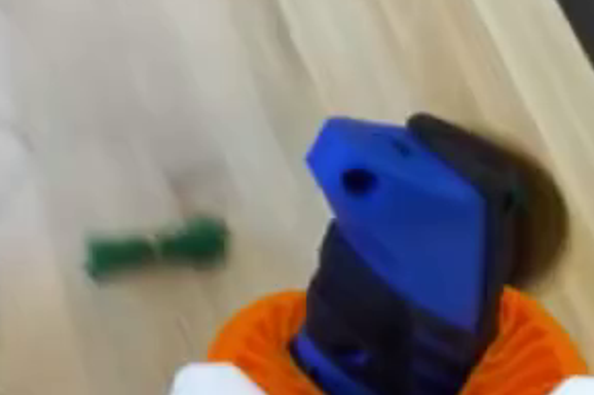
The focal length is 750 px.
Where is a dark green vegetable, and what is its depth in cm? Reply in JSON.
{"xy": [155, 249], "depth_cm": 53.6}
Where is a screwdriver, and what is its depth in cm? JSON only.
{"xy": [403, 260], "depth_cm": 15.7}
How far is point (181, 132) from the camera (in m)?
0.589
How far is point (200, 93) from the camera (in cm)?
60.5
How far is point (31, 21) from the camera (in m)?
0.592
